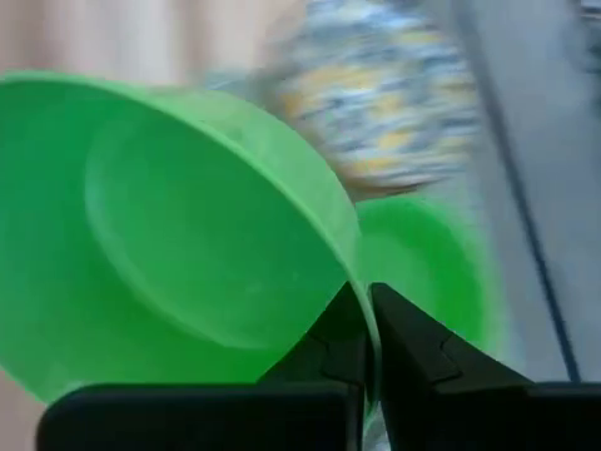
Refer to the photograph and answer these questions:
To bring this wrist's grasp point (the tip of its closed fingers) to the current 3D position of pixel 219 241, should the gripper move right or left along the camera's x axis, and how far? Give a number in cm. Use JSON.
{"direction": "left", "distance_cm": 4.5}

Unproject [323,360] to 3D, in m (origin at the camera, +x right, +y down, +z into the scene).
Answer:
(0.004, 0.022, 0.065)

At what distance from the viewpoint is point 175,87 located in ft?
1.326

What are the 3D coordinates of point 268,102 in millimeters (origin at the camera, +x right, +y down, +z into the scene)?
(-21, -83, 279)

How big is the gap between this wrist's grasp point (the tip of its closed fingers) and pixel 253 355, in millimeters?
54

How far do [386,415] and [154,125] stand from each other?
3.93 inches

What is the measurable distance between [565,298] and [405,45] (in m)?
1.871

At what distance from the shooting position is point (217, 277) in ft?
0.474

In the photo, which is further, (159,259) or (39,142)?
(159,259)

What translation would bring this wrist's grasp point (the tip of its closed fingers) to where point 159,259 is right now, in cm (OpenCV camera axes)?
(-6.6, -0.8, 3.6)

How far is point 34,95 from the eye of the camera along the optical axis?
0.102 m

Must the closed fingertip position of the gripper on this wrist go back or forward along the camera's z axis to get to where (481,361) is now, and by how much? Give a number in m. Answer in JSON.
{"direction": "back", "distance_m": 0.045}

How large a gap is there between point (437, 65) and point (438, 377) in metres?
0.249

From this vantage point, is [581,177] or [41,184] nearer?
[41,184]

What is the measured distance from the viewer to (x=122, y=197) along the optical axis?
137 mm

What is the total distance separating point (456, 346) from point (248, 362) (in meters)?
0.089

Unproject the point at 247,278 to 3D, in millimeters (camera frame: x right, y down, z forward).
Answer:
(-18, 18, 141)

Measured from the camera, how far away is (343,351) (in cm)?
6.8

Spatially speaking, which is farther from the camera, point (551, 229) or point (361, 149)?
point (551, 229)

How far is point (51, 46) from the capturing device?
14.57 inches

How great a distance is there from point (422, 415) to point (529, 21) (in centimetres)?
269.3

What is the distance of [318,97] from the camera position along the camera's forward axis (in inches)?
10.28

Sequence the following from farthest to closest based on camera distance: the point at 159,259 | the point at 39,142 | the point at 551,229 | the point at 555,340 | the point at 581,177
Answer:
the point at 581,177 > the point at 551,229 > the point at 555,340 > the point at 159,259 > the point at 39,142

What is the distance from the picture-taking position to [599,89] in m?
2.265

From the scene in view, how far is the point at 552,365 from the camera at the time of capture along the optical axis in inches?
62.10

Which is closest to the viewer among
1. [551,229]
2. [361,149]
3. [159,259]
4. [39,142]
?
[39,142]

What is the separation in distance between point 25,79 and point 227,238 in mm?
68
